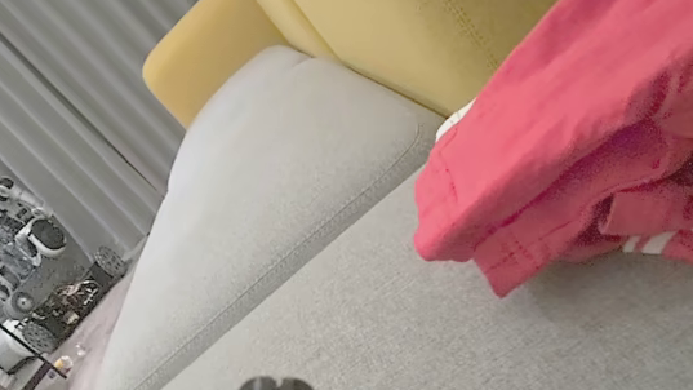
Please tell me the depth of the surface at (449,61) as seen from the camera. Use mm.

approximately 656 mm

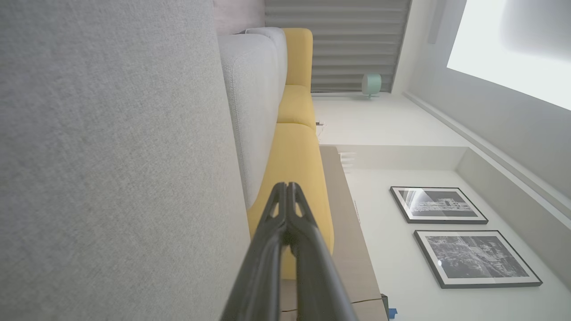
Please tell me the depth of the surface at (382,134) as seen from the camera. Use mm.

approximately 2278 mm

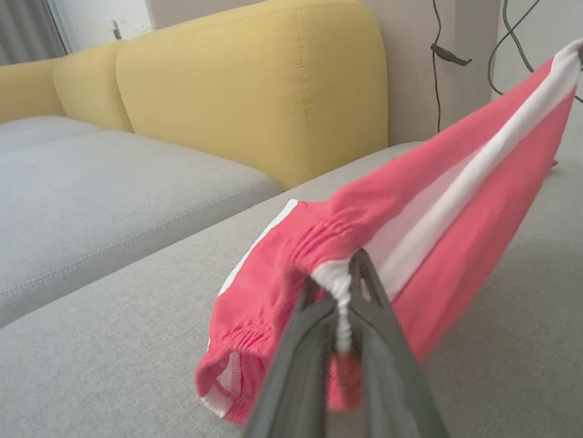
Please tell me the depth of the surface at (53,87) as seen from the camera. Use mm.

approximately 2357 mm

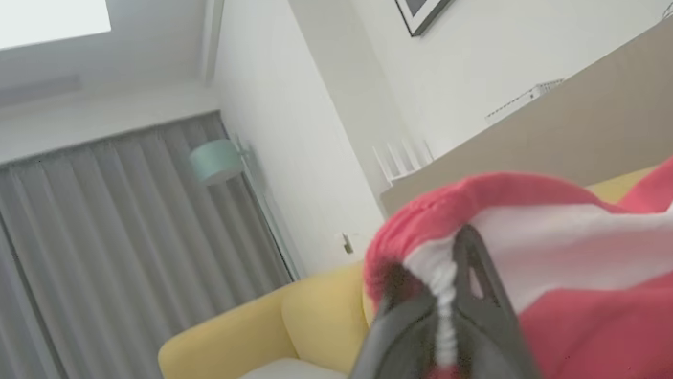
Please tell me the depth of the surface at (298,344) as seen from the camera. Use mm.

approximately 2438 mm

